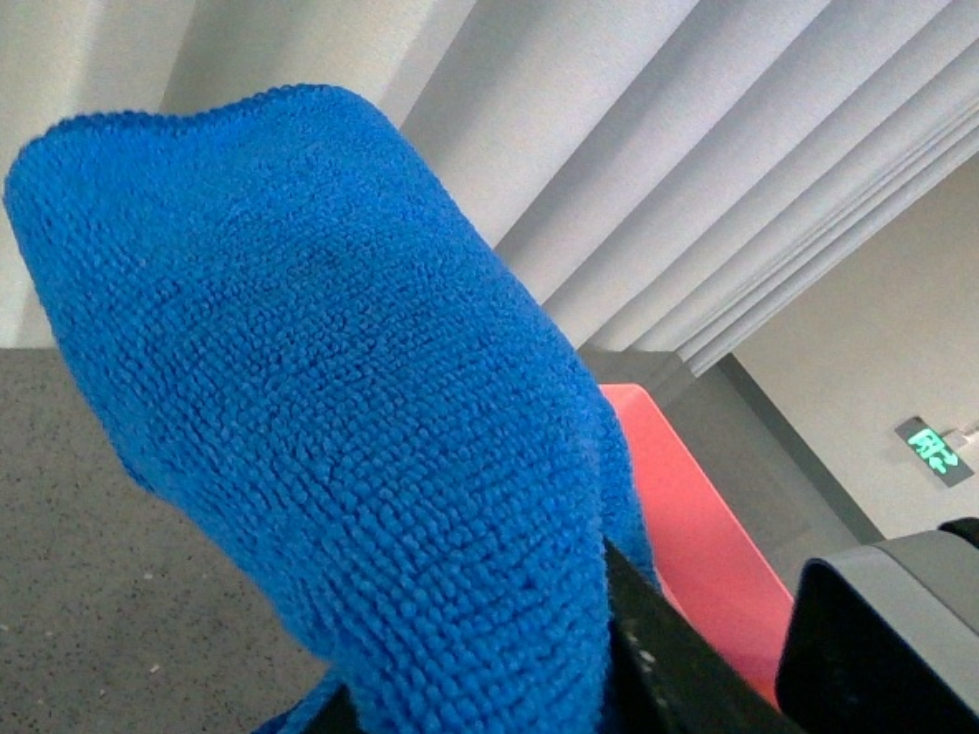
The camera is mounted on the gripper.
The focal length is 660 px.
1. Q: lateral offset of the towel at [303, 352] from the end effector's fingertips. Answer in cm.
left 2.9
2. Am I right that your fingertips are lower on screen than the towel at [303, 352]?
yes
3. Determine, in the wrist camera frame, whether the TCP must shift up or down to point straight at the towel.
up
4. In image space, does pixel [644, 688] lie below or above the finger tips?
below
